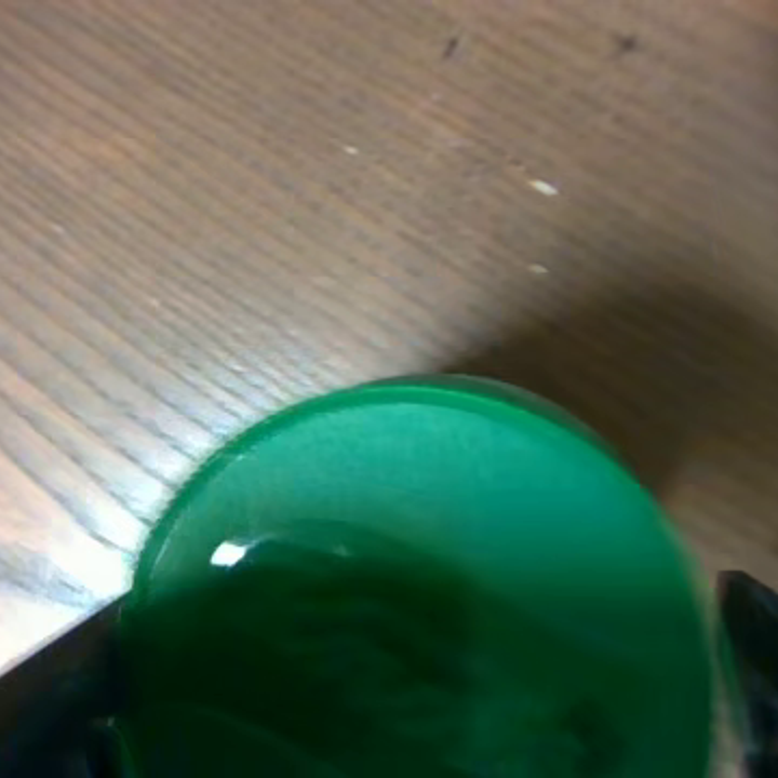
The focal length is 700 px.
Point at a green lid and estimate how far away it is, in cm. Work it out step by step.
Location: (416, 606)
Opposite edges: (137, 575), (693, 577)
Span in the image = sqrt((693 - 137)^2 + (577 - 575)^2) = 556 px
Physical span: about 5.8 cm
Depth = focal length * physical span / span in the image = 700 * 5.8 / 556 = 7.3 cm
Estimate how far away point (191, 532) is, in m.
0.07
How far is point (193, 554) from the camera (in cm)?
7.3
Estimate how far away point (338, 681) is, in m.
0.07
